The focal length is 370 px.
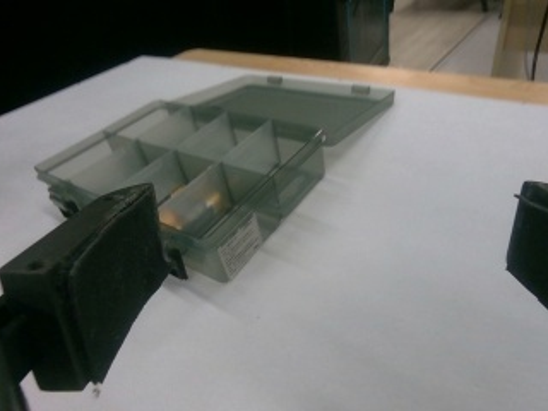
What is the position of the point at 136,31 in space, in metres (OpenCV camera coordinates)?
(-0.305, -0.389, 0.858)

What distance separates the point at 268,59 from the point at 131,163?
0.366 meters

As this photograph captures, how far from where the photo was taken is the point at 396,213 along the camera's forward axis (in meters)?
0.249

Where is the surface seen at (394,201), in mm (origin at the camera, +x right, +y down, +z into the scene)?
(87, -3, 260)

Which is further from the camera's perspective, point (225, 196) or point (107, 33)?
point (107, 33)

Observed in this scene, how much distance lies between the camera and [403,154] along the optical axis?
0.985 feet

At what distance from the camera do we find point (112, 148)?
0.352 metres

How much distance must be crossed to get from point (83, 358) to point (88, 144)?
311 millimetres

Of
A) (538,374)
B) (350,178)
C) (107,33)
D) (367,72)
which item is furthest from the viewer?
(107,33)

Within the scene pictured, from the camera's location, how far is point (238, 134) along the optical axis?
13.37 inches

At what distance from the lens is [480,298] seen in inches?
7.37

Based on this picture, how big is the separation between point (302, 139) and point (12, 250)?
239 millimetres

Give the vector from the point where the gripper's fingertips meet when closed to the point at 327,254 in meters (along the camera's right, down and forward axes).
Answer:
(0.016, 0.022, 0.123)

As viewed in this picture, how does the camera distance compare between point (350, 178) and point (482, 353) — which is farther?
point (350, 178)

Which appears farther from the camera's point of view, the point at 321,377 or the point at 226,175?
the point at 226,175

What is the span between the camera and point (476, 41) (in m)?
2.264

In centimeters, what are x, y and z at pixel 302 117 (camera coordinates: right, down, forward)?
(3.0, -9.1, 38.3)

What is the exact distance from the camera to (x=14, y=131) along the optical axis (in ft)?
1.651

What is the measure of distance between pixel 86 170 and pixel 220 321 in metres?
0.167

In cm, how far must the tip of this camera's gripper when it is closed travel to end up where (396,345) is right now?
10.0

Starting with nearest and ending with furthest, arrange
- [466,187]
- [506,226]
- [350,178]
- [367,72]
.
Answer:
1. [506,226]
2. [466,187]
3. [350,178]
4. [367,72]

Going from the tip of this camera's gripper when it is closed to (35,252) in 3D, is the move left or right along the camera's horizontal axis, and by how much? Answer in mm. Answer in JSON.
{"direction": "left", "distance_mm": 59}

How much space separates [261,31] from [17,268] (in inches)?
49.69

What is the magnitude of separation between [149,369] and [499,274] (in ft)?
0.631

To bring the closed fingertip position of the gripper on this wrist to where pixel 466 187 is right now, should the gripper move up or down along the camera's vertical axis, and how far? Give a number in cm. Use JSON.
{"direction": "up", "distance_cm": 2.1}

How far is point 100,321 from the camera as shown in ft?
0.225

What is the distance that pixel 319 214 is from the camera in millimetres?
265
